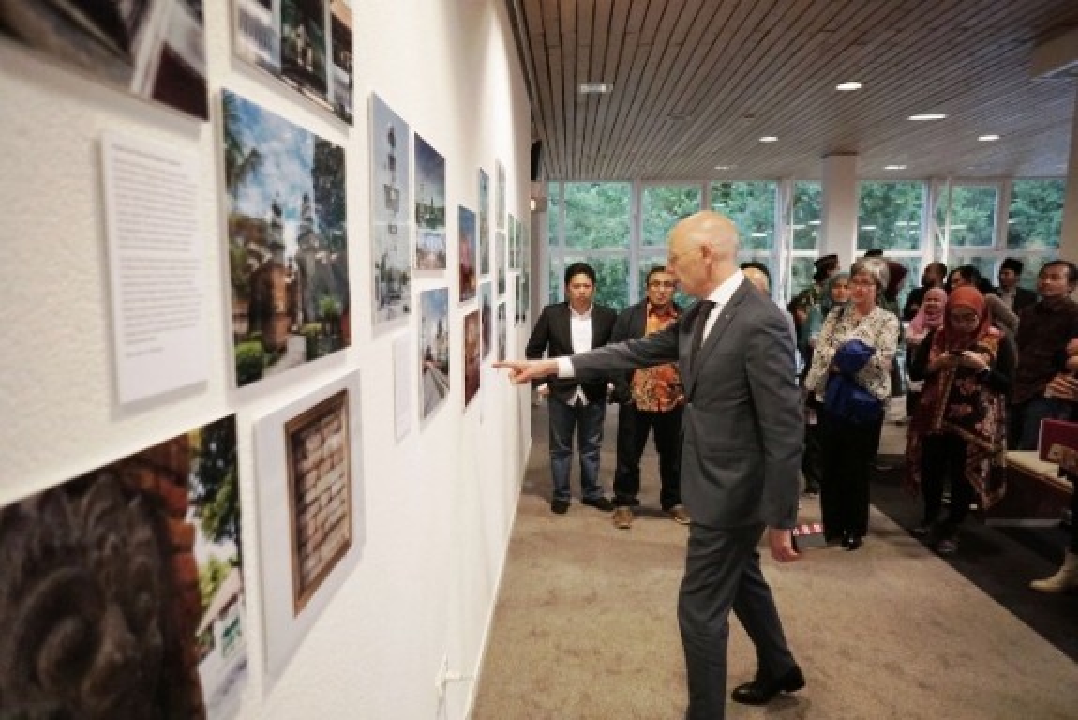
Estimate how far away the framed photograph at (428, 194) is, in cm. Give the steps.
Endpoints: (428, 142), (430, 270)
Real span ≈ 30.7 cm
Span in pixels = √((430 − 428)² + (270 − 142)²) = 128 px
Focal length ≈ 710 px
Depth = focal length × real span / span in pixels = 710 × 30.7 / 128 = 170.3 cm
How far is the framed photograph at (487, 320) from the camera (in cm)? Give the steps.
Endpoints: (486, 281), (487, 357)
Real span ≈ 30.2 cm
Span in pixels = √((487 − 486)² + (357 − 281)²) = 76 px
Depth = focal length × real span / span in pixels = 710 × 30.2 / 76 = 282.1 cm
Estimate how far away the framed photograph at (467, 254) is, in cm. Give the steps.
Endpoints: (467, 208), (467, 300)
Real span ≈ 29.8 cm
Span in pixels = 300 − 208 = 92 px
Depth = focal length × real span / span in pixels = 710 × 29.8 / 92 = 230.0 cm
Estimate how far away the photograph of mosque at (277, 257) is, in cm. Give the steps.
Endpoints: (229, 91), (242, 387)
Real span ≈ 35.0 cm
Span in pixels = √((242 − 229)² + (387 − 91)²) = 296 px
Depth = focal length × real span / span in pixels = 710 × 35.0 / 296 = 84.0 cm
